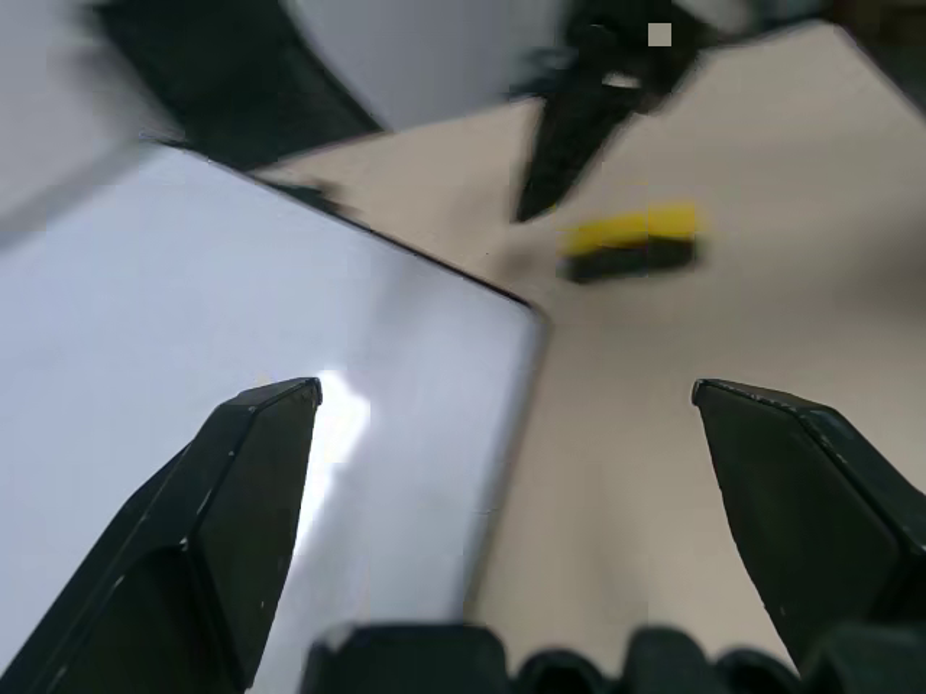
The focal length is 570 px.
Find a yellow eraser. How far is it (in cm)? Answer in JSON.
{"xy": [676, 223], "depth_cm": 28.5}
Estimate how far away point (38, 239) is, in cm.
20.6
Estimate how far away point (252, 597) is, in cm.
7.0
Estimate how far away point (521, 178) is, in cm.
27.4
